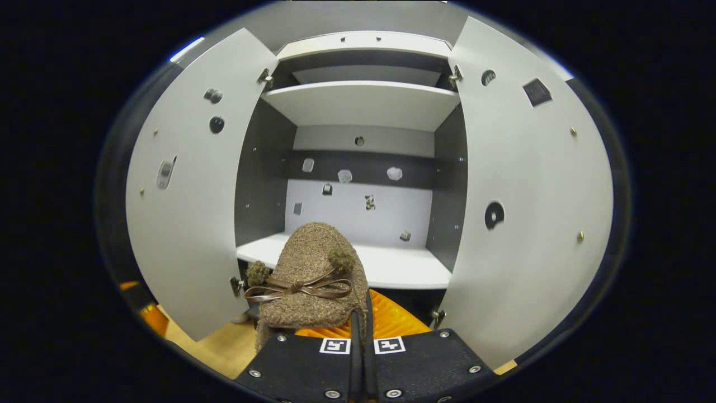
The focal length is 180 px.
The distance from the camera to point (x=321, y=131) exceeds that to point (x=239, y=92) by 31.5 centimeters.
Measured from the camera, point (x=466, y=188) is 31.7 centimeters away.
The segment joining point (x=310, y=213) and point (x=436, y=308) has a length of 51.3 centimeters.
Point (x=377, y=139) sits 56.3 centimeters from the camera.
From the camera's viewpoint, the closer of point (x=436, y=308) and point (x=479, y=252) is point (x=479, y=252).
